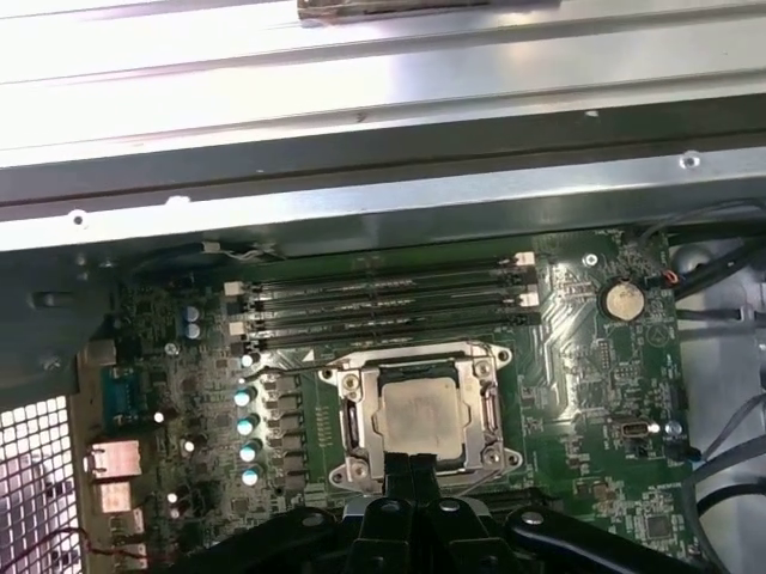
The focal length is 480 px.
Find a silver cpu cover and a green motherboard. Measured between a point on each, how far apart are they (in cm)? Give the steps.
Silver cpu cover: at (426, 397), depth ≈ 24.4 cm
Green motherboard: at (245, 365), depth ≈ 24.6 cm
Offset across the image ≈ 9.5 cm
Depth offset = 24.6 − 24.4 = 0.2 cm
Distance = √(offset across the image² + depth offset²) = √(9.5² + 0.2²) = 9.5 cm
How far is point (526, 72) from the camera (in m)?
0.282
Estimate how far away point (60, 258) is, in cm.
17.7
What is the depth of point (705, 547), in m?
0.242
